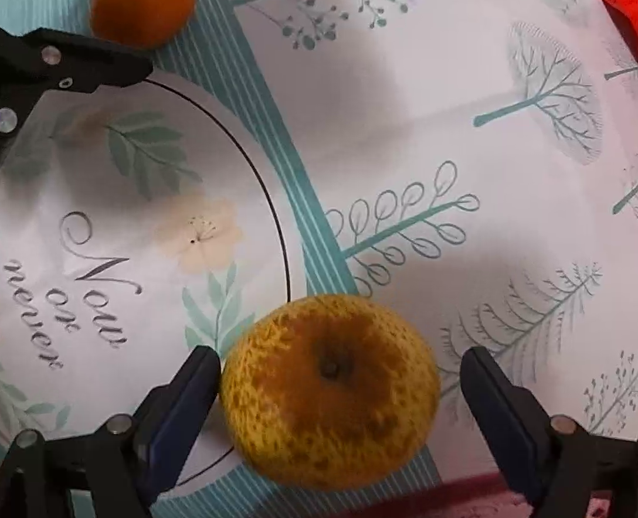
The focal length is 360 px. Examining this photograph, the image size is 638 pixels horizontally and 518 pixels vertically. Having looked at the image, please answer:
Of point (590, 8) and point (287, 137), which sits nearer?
point (287, 137)

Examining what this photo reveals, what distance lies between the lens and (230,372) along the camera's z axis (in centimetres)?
10.1

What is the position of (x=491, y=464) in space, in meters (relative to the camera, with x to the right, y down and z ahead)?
(0.096, 0.118, 0.162)

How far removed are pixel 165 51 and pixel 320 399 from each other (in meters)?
0.15

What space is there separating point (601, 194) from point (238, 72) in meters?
0.22

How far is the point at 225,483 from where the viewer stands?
0.447 ft

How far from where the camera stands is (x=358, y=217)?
145 mm

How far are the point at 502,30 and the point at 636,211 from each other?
6.36 inches

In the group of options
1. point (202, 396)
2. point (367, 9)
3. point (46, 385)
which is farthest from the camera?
point (367, 9)

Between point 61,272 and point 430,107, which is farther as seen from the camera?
point 430,107

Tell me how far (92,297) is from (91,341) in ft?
0.06

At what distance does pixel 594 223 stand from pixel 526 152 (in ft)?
0.23

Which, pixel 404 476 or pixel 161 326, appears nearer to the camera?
pixel 161 326

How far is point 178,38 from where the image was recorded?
12.9 cm

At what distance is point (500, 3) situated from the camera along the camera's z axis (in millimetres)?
158

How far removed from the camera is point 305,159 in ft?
0.46

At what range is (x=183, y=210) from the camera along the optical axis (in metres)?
0.13

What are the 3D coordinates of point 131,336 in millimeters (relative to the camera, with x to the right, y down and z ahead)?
(-76, 31, 129)

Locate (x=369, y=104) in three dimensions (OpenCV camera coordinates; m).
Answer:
(0.021, -0.068, 0.145)

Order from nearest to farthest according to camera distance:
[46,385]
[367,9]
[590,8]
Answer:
[46,385] < [367,9] < [590,8]

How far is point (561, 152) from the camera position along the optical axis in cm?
16.6

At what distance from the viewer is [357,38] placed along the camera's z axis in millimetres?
143

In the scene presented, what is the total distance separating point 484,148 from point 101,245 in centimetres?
17.8
